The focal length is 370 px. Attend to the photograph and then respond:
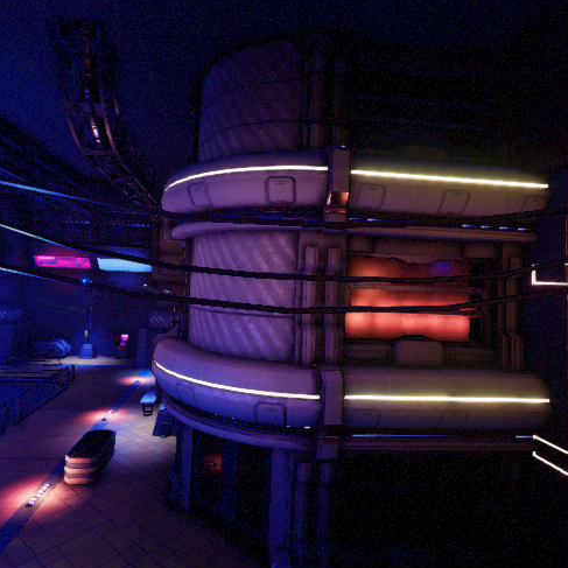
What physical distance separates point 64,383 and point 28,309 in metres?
10.7

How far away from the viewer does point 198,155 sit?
421 inches

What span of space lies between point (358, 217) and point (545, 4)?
236 inches

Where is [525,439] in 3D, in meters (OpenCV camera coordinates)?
(5.34, 3.41, 8.97)

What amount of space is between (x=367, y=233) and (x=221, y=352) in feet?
14.8

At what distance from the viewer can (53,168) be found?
1583 centimetres

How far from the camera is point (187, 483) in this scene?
1073 cm

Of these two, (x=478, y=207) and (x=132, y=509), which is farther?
(x=132, y=509)

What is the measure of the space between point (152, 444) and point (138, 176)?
408 inches

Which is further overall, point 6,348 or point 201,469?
point 6,348

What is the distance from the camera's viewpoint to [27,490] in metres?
11.1

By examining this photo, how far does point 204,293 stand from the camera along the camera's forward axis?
9.73 metres

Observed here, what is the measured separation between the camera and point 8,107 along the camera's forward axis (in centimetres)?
1310

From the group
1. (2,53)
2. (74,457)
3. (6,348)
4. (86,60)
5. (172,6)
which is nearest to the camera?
(172,6)

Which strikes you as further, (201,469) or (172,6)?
(201,469)

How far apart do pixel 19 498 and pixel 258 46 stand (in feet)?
46.2

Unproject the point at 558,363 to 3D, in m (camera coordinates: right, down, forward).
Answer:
(5.75, 1.63, 8.43)

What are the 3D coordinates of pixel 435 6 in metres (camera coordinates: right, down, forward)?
(3.31, -6.11, 8.00)

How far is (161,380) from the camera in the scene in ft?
30.5

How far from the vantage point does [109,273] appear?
2962cm

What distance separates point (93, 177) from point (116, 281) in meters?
9.75

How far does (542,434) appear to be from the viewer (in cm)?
882

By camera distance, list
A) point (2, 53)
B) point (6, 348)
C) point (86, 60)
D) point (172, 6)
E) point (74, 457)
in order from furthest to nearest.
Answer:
1. point (6, 348)
2. point (74, 457)
3. point (2, 53)
4. point (86, 60)
5. point (172, 6)
